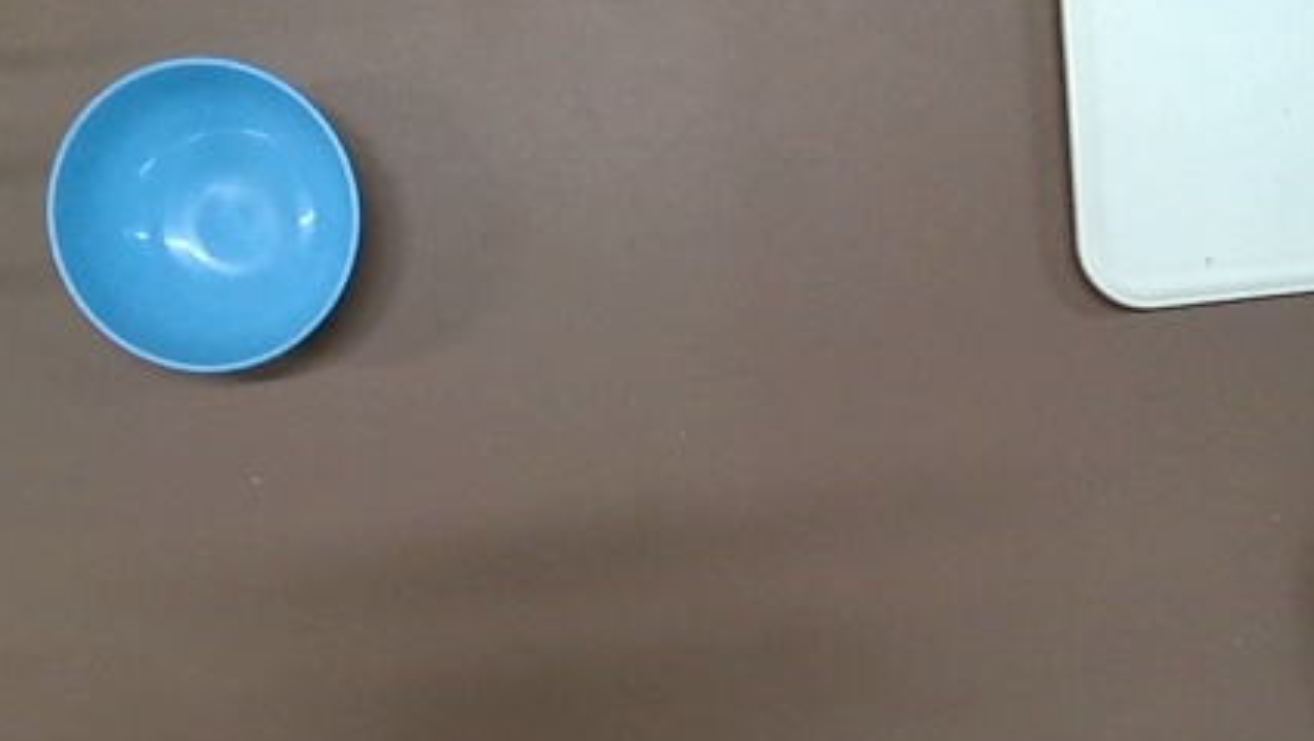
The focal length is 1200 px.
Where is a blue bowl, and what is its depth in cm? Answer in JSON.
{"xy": [202, 193], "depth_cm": 55.4}
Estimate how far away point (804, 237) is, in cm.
57.1
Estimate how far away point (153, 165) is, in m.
0.543
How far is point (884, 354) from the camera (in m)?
0.577
